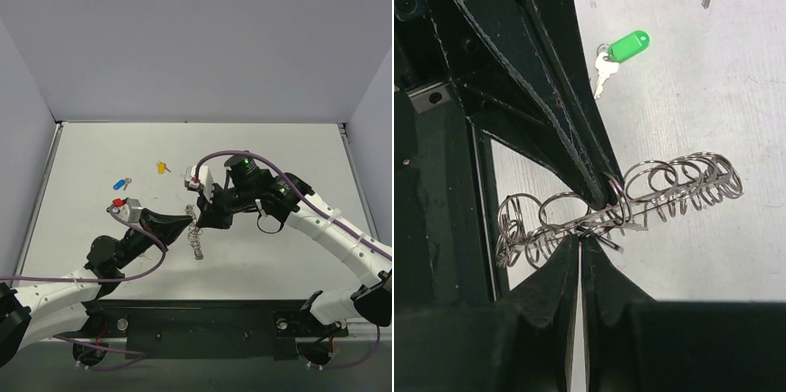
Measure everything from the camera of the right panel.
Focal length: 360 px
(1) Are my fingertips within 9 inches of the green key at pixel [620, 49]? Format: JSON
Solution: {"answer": false}
